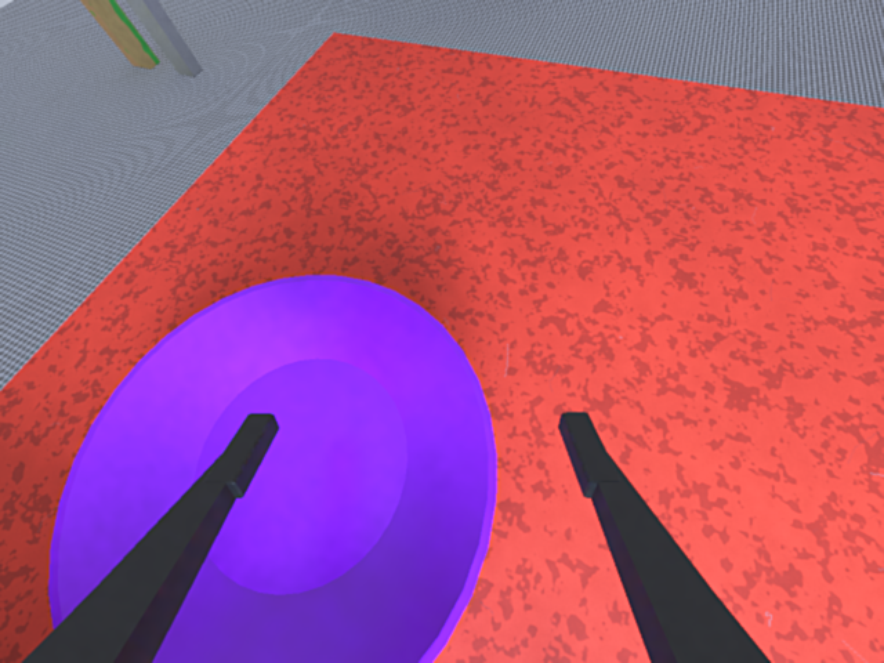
[INFO] lateral correction for the plate near (329, 492): left
[INFO] the surface at (654, 377) left-right offset from the gripper axis: 10.9 centimetres to the right
[INFO] fingertips to the surface at (788, 315) along approach axis: 6.2 centimetres
[INFO] tool tip to the surface at (426, 218): 13.6 centimetres
[INFO] the surface at (788, 315) side relative to gripper (left/right): right
[INFO] the surface at (654, 377) along-axis offset from fingertips: 3.8 centimetres
